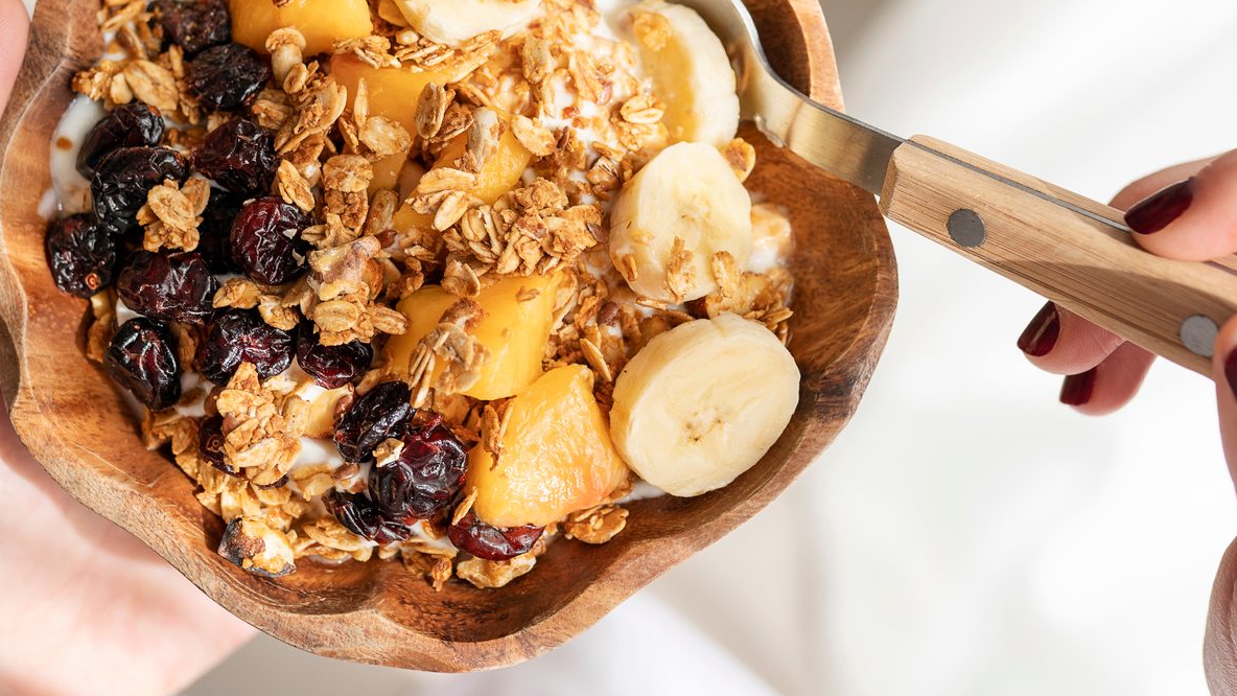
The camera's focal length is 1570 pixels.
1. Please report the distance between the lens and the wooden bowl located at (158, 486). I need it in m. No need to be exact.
The wooden bowl located at (158, 486) sits about 0.27 metres away.
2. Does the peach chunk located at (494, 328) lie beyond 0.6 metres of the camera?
no
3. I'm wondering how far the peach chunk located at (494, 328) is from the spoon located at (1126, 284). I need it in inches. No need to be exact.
About 4 inches.
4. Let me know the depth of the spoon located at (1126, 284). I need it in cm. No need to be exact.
That's 23 centimetres.
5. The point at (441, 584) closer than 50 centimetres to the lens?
yes
